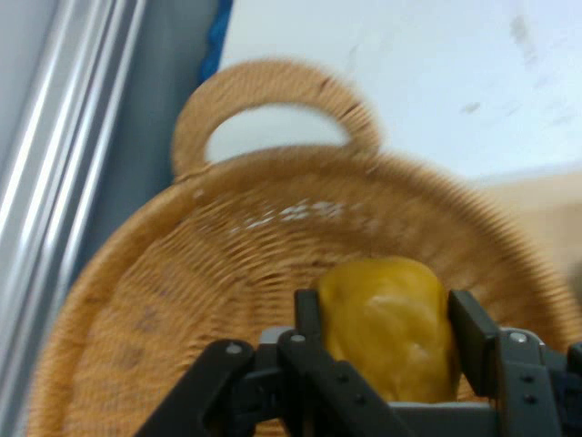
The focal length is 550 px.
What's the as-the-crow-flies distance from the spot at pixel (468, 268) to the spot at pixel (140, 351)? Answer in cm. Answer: 19.6 cm
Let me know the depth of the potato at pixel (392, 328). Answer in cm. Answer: 15.8 cm
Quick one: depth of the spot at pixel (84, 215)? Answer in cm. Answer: 52.9 cm
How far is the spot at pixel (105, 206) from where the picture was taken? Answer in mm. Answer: 580 mm
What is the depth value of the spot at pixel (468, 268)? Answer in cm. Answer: 28.8 cm
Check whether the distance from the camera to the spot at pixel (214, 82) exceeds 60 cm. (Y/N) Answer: N
